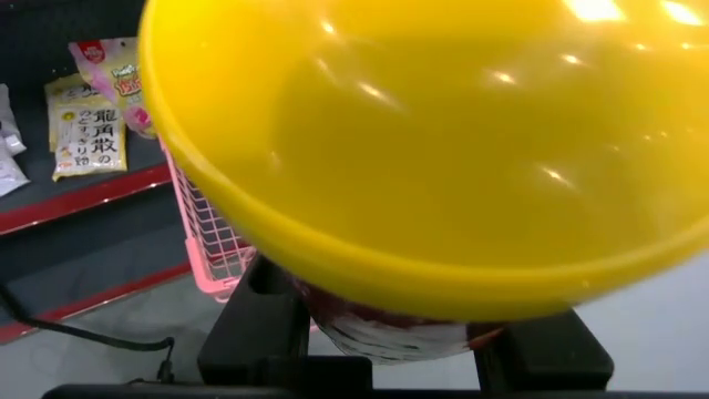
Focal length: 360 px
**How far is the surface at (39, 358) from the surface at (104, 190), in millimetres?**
Roughly 631 millimetres.

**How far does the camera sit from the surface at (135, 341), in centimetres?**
Roughly 103.5 centimetres.

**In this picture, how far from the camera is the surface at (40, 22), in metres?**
Roughly 0.707 metres.

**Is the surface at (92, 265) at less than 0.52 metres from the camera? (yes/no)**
No.

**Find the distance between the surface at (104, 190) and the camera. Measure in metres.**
Roughly 0.733 metres.

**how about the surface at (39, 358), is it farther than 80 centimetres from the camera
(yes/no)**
Yes.

